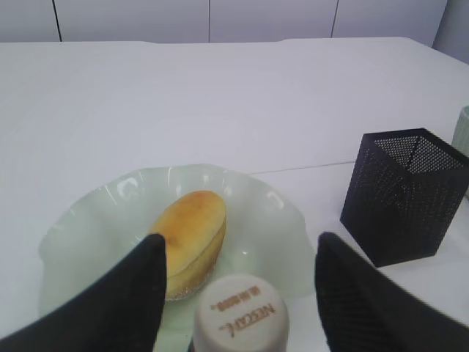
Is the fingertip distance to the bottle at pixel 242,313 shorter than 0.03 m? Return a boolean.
true
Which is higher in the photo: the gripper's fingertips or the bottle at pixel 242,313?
the gripper's fingertips
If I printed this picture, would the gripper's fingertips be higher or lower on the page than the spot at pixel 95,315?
higher
